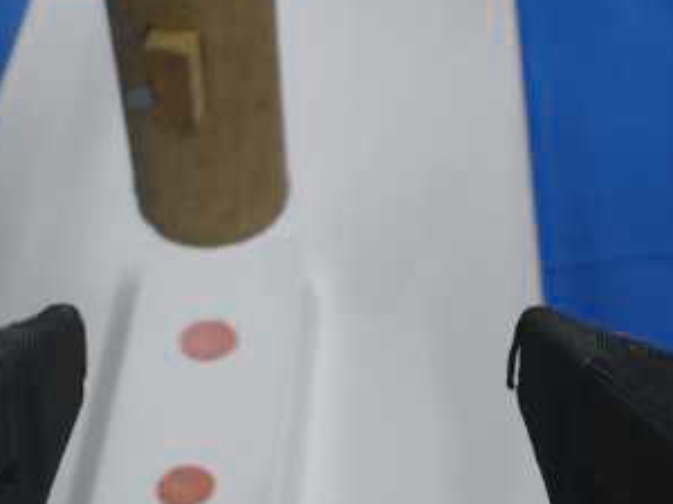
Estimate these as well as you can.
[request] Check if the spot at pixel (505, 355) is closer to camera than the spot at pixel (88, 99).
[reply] Yes.
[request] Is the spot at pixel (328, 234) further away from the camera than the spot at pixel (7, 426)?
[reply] Yes.
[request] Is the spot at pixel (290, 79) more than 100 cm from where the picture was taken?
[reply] No.
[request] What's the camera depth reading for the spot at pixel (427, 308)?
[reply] ~48 cm.
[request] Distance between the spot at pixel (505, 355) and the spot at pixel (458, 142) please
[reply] ~11 cm.
